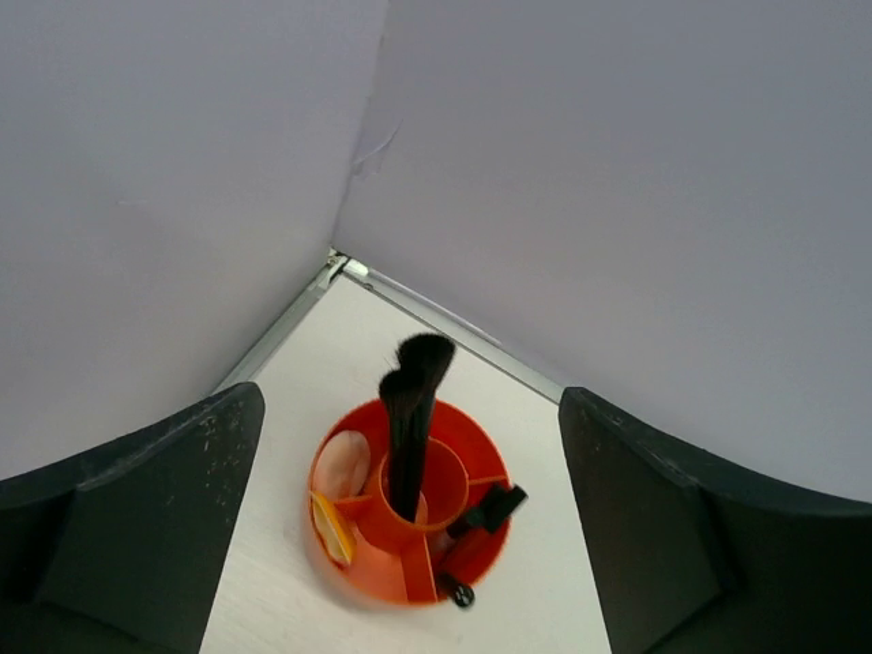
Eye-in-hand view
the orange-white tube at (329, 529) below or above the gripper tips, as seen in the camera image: Below.
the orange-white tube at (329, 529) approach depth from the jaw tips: 4 centimeters.
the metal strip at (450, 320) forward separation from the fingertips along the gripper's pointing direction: 30 centimeters.
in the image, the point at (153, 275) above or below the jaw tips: Above.
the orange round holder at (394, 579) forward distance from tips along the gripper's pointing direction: 2 centimeters.
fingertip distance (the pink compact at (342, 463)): 24 centimeters.
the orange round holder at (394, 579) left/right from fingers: 2 centimeters left.
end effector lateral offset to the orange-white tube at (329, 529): 6 centimeters left.
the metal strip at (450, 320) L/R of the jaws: Right.
